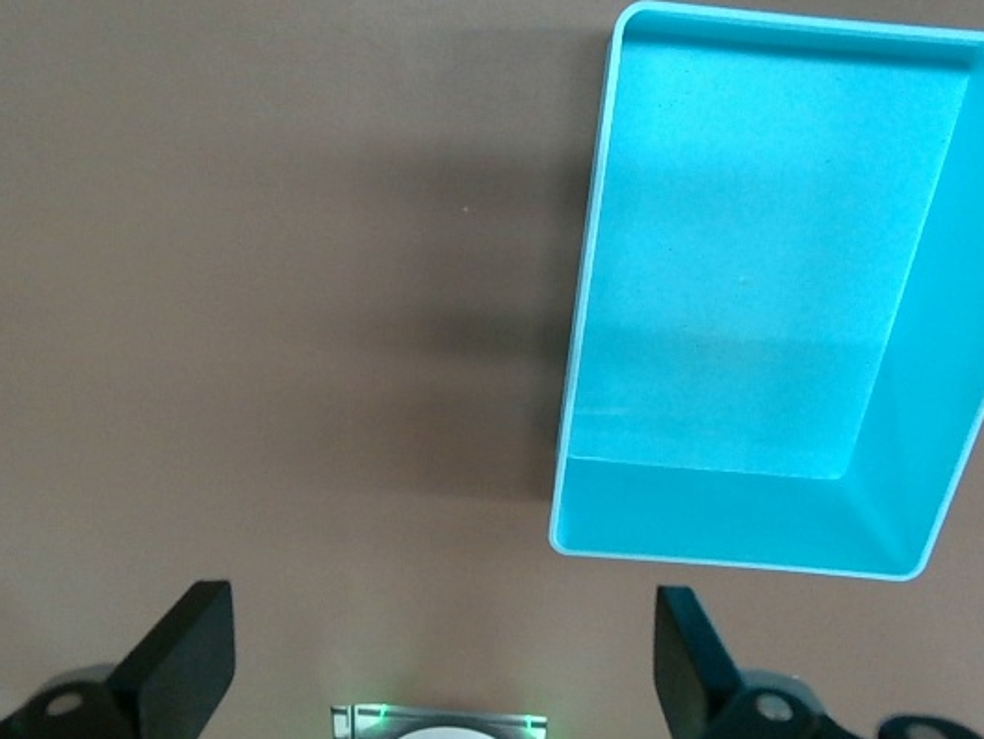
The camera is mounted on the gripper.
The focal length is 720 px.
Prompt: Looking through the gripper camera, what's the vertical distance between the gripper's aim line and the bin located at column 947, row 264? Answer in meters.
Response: Up: 0.075m.

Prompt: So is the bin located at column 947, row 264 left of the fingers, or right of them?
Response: Right.

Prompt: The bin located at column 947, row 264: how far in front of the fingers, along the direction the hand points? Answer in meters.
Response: Roughly 0.283m.

